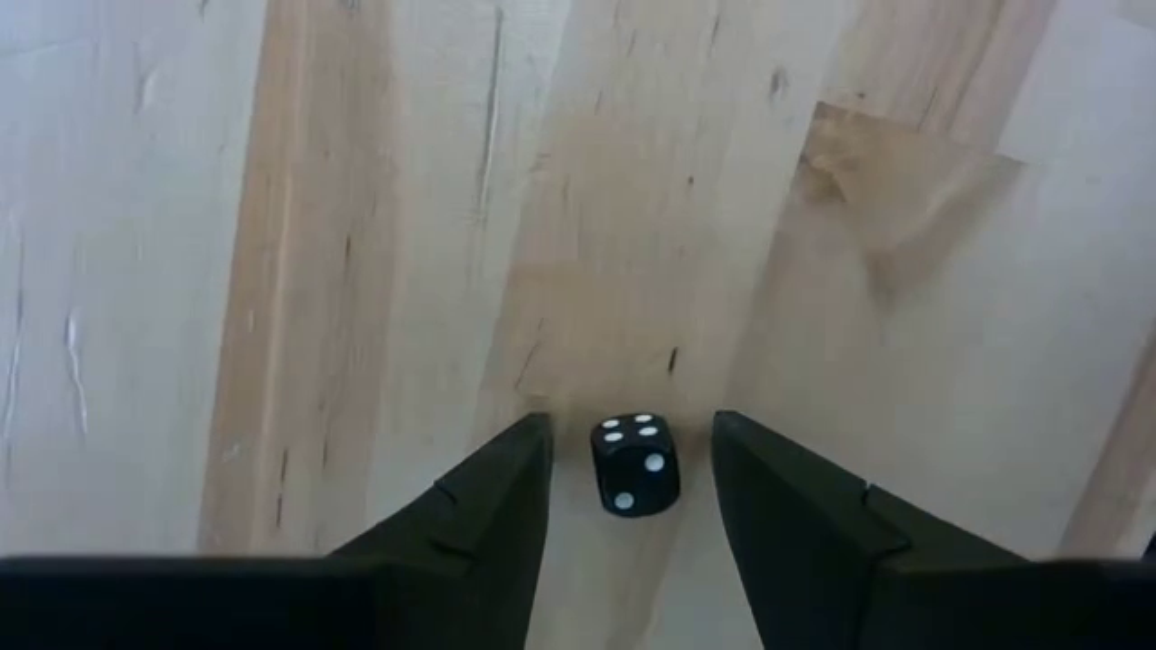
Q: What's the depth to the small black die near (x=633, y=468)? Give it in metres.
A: 0.106 m
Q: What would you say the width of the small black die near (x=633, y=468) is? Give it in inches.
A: 0.6 in
